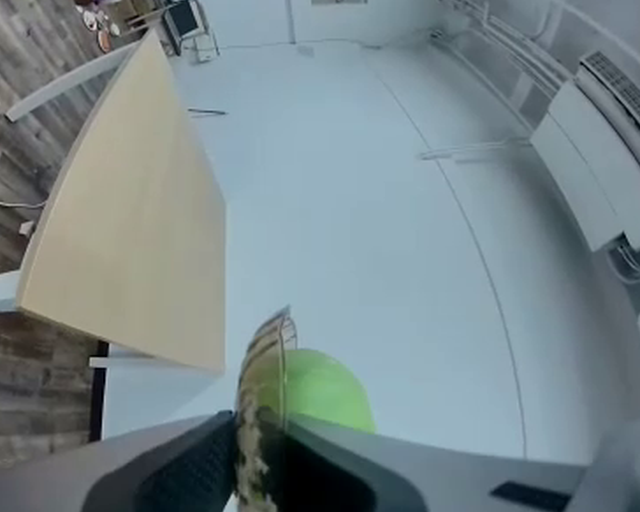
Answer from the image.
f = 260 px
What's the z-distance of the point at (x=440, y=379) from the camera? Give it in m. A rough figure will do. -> approx. 1.13 m
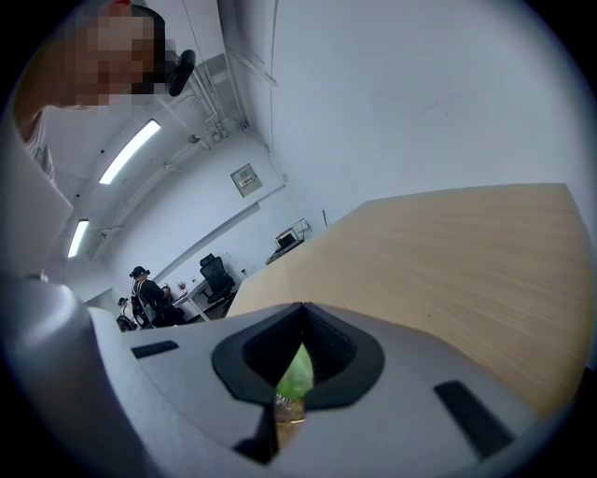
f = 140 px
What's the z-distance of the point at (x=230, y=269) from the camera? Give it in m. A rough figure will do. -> approx. 2.82 m
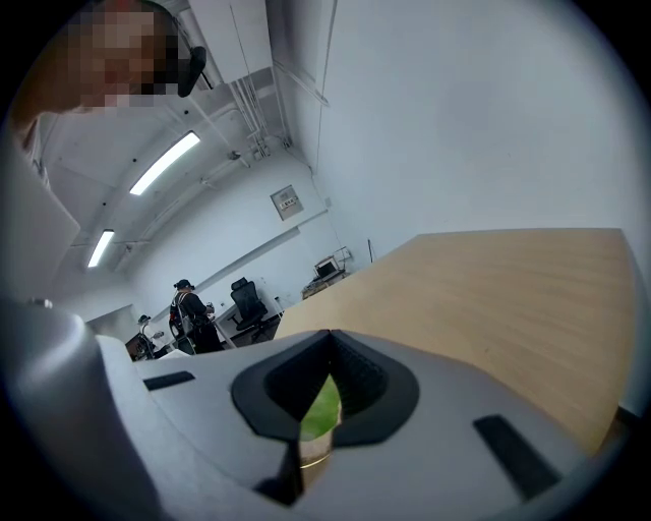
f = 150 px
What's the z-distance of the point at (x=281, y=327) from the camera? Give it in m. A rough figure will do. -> approx. 0.68 m
